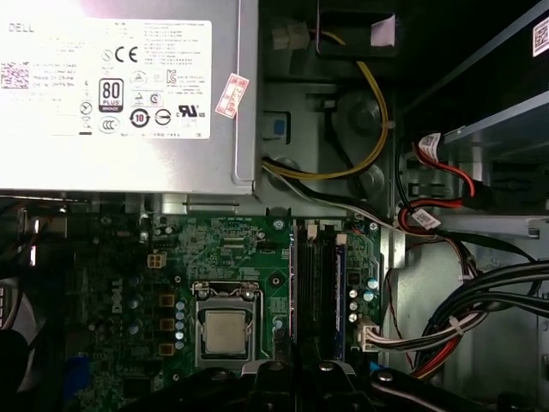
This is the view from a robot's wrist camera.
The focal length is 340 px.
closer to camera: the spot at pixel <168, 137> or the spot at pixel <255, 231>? the spot at pixel <168, 137>
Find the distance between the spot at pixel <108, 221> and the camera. 258 mm
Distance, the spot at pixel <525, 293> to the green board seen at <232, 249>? 190 mm
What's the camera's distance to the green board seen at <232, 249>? 259 mm
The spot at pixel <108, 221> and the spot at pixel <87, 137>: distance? 156 mm
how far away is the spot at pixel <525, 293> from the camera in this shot 196 mm
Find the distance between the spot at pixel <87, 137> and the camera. 119 mm
